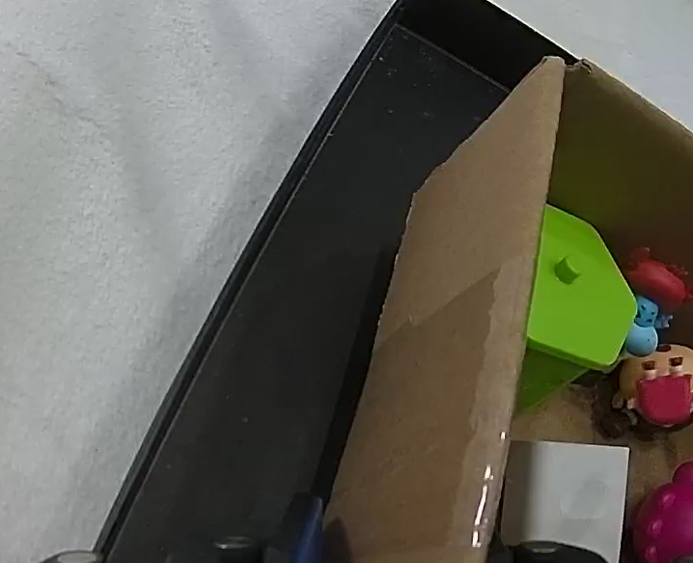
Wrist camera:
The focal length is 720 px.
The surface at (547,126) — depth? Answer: 5.6 inches
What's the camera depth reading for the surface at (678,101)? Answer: 14.7 inches
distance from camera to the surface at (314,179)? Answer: 9.5 inches
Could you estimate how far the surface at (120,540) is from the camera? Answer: 6.5 inches
